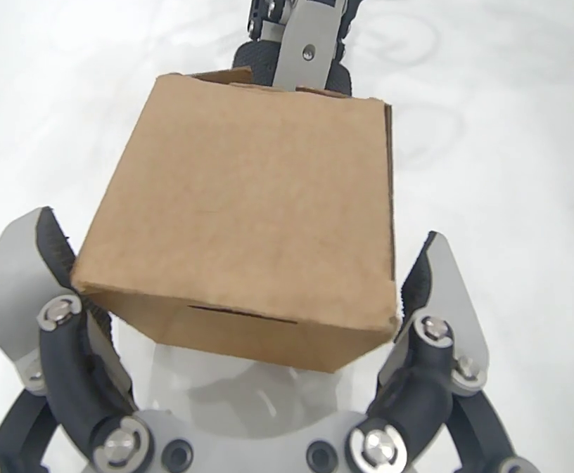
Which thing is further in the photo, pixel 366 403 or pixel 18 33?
pixel 18 33

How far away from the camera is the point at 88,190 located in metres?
0.18

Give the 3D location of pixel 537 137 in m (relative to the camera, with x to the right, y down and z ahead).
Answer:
(0.164, -0.065, 0.227)

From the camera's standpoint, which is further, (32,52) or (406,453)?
(32,52)

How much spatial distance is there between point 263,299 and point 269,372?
83mm

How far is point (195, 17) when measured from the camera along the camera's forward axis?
0.26 meters

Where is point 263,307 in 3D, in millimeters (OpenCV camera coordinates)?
(-5, 16, 77)

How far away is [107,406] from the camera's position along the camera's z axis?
0.217 feet

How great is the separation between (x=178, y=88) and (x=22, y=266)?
0.07 meters

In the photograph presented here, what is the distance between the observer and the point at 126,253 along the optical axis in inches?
3.17

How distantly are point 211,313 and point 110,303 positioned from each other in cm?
2.9

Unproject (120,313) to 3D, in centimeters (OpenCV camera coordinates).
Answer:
(-4.9, 2.3, 9.6)

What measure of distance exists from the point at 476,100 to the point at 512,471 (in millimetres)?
235

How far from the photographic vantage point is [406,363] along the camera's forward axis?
84mm

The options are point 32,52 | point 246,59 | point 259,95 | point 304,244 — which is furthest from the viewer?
point 32,52

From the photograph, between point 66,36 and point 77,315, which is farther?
point 66,36

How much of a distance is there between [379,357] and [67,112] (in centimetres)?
23.9

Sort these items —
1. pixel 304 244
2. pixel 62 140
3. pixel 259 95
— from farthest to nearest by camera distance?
1. pixel 62 140
2. pixel 259 95
3. pixel 304 244

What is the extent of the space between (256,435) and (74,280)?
10.0cm

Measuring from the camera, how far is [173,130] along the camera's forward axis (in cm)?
10.2

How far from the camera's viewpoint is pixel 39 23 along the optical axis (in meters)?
0.25

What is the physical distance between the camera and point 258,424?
0.458 feet

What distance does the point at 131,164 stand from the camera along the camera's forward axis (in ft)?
0.31
